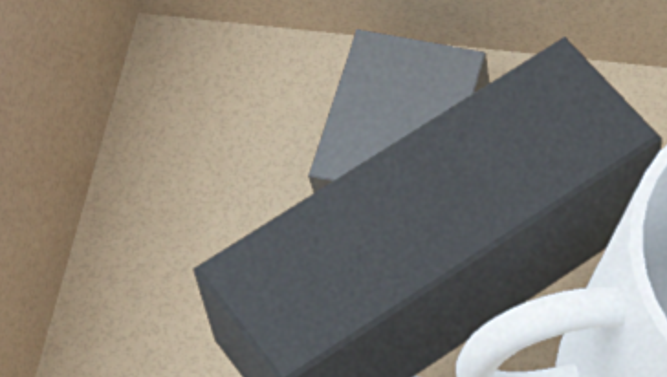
Operator: Range to the block near <427, 242>?
Robot: 54.4 centimetres
Operator: i need the depth for point <367, 140>
Robot: 66.7 centimetres
Operator: Report the depth value at point <244, 145>.
Robot: 71.3 centimetres
Operator: what is distance of point <46, 140> to the camera
Robot: 66.7 centimetres
